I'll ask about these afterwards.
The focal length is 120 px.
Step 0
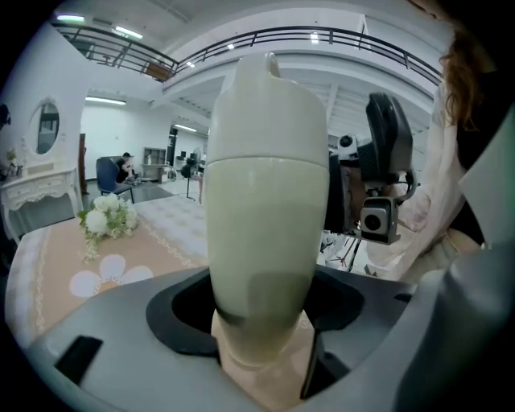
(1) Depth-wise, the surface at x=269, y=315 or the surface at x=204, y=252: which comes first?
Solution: The surface at x=269, y=315.
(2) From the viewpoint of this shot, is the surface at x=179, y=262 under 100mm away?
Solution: Nope.
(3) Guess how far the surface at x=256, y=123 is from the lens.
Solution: 53mm.
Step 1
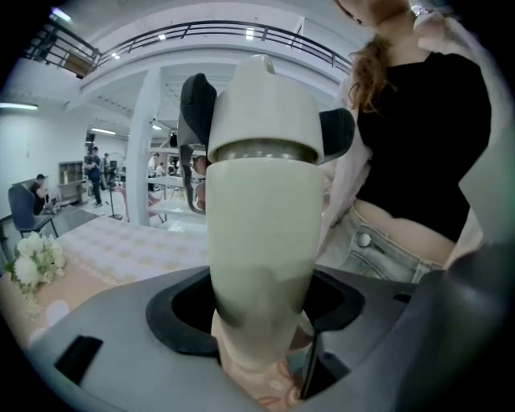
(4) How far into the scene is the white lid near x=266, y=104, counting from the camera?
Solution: 46mm.
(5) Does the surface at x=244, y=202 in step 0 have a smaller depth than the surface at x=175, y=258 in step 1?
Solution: Yep.
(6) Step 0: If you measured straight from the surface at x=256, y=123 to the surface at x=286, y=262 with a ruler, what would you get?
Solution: 74mm.
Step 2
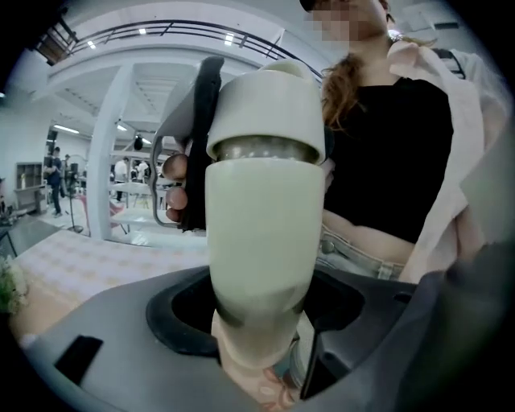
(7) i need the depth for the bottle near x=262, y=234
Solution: 46mm.
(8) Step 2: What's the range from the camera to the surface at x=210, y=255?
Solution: 60mm.
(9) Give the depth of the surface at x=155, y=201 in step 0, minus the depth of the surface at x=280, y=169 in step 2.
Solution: 384mm.
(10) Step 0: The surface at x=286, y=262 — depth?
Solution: 62mm.
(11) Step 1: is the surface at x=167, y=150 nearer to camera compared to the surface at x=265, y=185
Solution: Nope.
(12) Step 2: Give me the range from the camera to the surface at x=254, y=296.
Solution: 50mm.
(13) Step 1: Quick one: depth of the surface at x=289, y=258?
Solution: 56mm.
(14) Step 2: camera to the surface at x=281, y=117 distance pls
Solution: 41mm.
